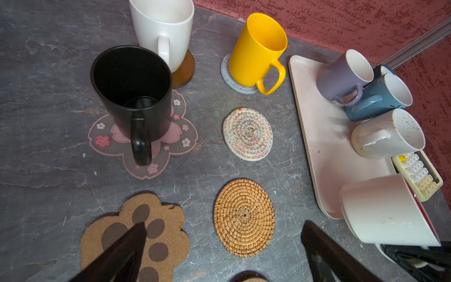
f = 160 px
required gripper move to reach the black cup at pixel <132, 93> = Left 14 centimetres; up 4 centimetres; forward 19 centimetres.
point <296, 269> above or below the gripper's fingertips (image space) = Below.
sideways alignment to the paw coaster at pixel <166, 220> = Left 8 centimetres.
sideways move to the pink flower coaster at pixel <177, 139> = Left 7 centimetres.
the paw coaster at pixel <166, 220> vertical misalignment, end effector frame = Down 10 centimetres.
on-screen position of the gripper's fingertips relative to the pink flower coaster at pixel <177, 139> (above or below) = Below.
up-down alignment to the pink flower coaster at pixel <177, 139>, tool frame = Down 3 centimetres.
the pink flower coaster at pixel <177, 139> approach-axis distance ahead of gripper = 18 centimetres.
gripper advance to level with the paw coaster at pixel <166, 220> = 9 centimetres.
